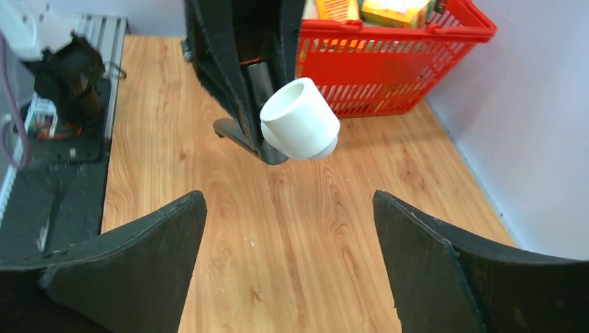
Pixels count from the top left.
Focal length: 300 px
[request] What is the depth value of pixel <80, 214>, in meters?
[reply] Pixel <80, 214> sits about 0.425 meters away.
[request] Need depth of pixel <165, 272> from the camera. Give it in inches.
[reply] Close to 4.2 inches.
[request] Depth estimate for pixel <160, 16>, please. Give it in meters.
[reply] Maybe 0.704 meters.
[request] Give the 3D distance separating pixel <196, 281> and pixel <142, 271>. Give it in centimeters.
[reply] Roughly 35.7 centimeters in a straight line.
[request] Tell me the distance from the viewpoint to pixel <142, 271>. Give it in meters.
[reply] About 0.090 meters.
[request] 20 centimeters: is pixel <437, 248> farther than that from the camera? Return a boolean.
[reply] False
